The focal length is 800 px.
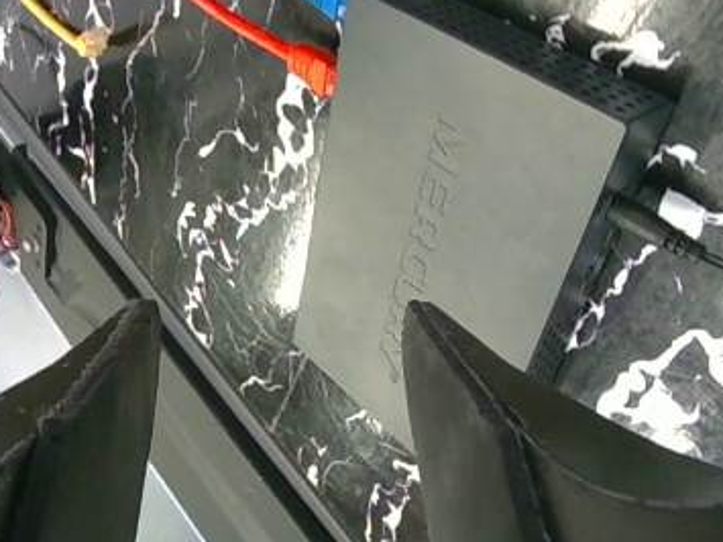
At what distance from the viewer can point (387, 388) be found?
30.8 centimetres

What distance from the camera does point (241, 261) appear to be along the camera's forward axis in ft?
1.31

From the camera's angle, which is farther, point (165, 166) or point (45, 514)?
point (165, 166)

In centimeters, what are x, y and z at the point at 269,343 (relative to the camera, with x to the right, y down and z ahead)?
(-4.7, 3.6, 40.8)

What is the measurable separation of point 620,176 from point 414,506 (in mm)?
207

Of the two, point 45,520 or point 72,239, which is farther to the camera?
point 72,239

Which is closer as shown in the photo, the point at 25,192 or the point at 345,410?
the point at 345,410

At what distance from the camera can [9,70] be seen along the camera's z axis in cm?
53.2

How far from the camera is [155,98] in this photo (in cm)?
40.2

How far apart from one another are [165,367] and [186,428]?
0.04 meters

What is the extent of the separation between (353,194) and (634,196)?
3.70 inches

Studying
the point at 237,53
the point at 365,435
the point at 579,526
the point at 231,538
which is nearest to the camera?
the point at 579,526

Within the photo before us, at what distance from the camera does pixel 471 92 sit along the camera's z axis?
0.23 meters

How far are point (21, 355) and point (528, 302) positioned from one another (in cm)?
62.3

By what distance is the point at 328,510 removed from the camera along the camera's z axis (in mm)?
427

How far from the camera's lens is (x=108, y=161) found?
0.47m

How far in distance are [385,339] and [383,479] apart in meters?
0.11

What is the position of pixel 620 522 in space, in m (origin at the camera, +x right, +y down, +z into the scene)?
(0.017, 0.017, 0.057)

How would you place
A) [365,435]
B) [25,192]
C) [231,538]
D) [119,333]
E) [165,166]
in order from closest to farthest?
1. [119,333]
2. [365,435]
3. [165,166]
4. [231,538]
5. [25,192]

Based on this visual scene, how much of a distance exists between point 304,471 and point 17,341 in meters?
0.42

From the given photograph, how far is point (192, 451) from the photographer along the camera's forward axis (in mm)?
519

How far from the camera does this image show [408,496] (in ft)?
1.21

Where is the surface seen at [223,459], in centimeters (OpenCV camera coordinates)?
(-8.5, 11.4, 48.9)
